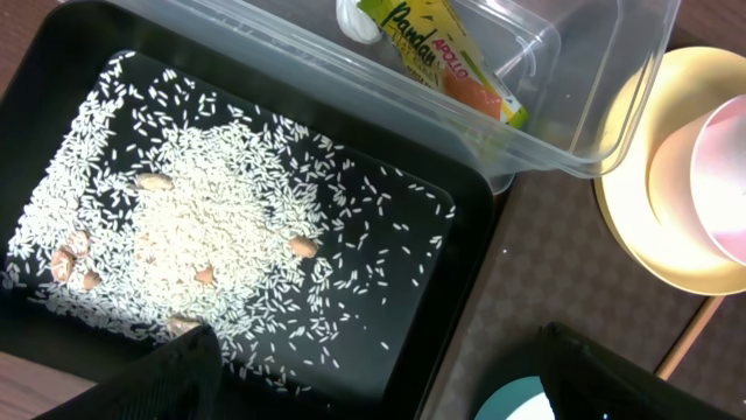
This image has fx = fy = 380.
<question>How far does the arm still need to advance before the fingertips are even with the yellow plate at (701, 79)? Measure in cm. Round it. Don't use digits.</question>
<answer>twenty-four centimetres</answer>
<question>State the up/down offset of the yellow plate from the gripper's pointing line in the end effector's frame. Measure in cm. Round it. Don't use digits.</question>
<answer>four centimetres up</answer>
<question>Looking at the gripper, is the yellow plate off to its left or its right?</question>
<answer>right</answer>
